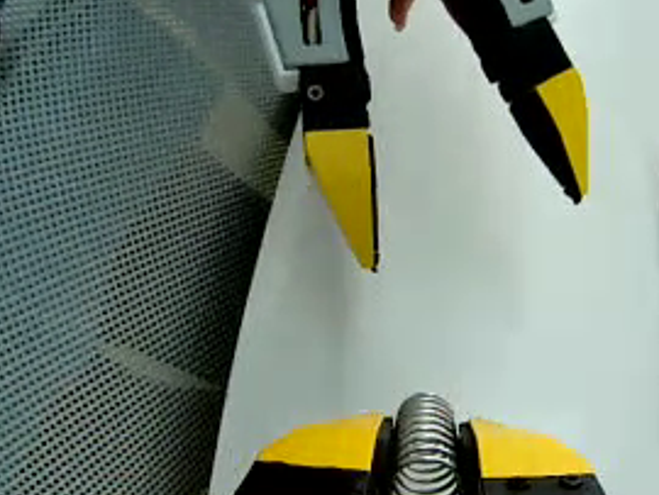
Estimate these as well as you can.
The distance from the surface at (369, 408) to the surface at (59, 223) is 16 cm.
From the viewpoint of this photo, the surface at (557, 405) is 20 cm away.
Of the surface at (347, 132) and the surface at (59, 223), the more distant from the viewpoint is the surface at (59, 223).
The distance between the lens and the surface at (486, 332) is 22 cm.
The distance from the camera to the surface at (369, 408) is 22 cm.
